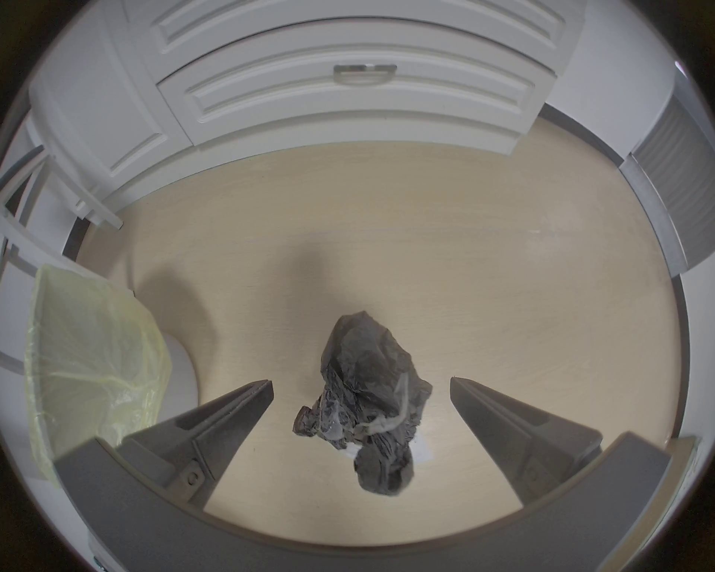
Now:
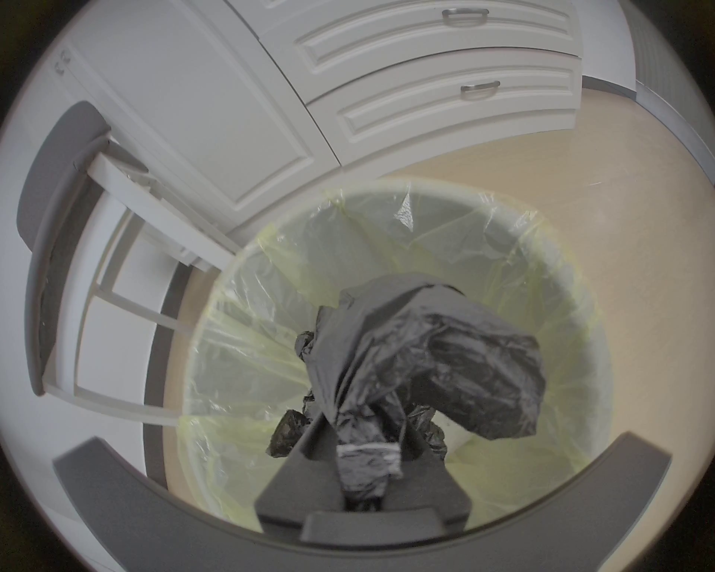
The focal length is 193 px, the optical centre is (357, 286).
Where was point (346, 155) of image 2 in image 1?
[197, 135]
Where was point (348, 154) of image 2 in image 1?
[199, 134]
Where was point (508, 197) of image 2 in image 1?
[332, 218]
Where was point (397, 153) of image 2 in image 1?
[253, 137]
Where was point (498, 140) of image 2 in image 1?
[388, 141]
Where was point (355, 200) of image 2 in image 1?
moved
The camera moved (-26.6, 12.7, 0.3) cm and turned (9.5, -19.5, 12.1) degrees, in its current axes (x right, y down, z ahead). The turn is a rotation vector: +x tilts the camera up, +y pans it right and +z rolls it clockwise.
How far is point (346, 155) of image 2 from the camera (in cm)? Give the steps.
In image 1: (197, 135)
Lens distortion: too large to triangulate
Estimated depth ≈ 43.9 cm
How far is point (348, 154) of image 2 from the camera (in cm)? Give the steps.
In image 1: (199, 134)
Lens distortion: too large to triangulate
Estimated depth ≈ 43.5 cm
